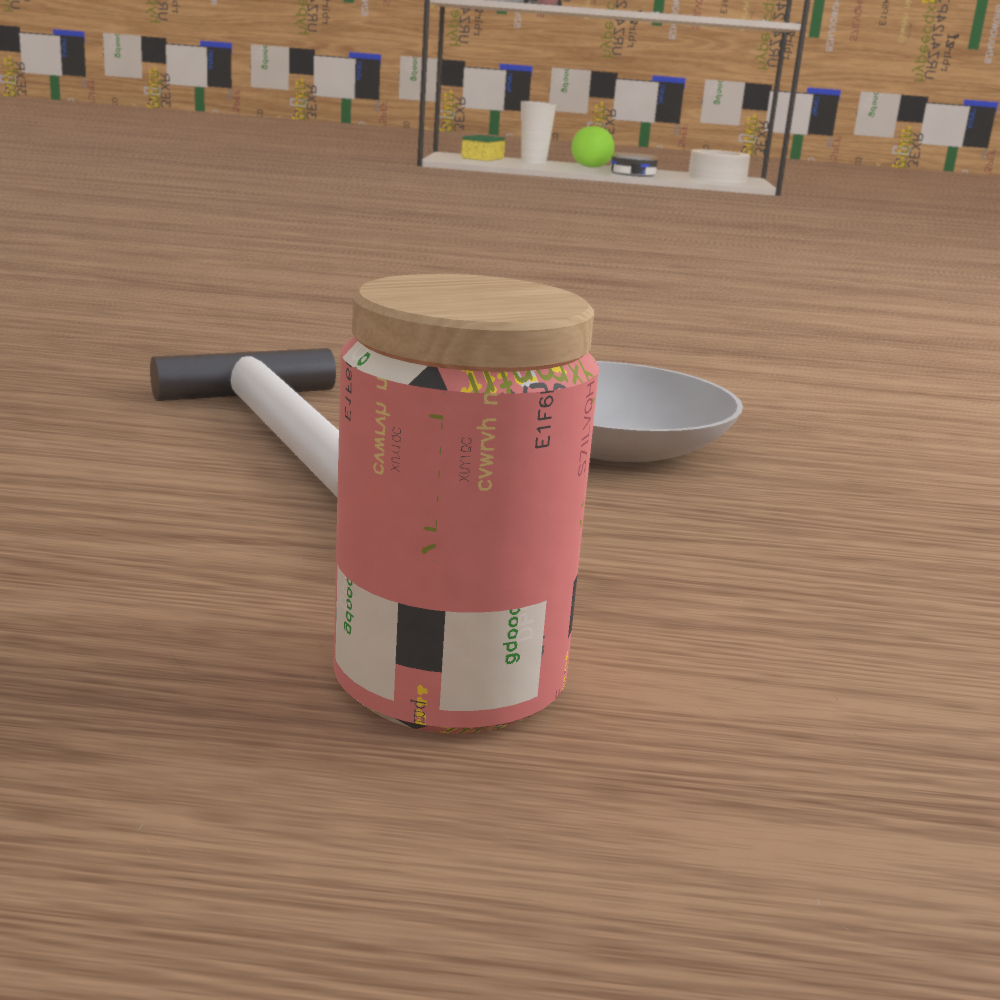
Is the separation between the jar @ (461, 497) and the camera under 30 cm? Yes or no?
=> no
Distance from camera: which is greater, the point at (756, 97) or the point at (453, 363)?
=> the point at (756, 97)
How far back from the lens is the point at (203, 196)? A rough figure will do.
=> approx. 156 cm
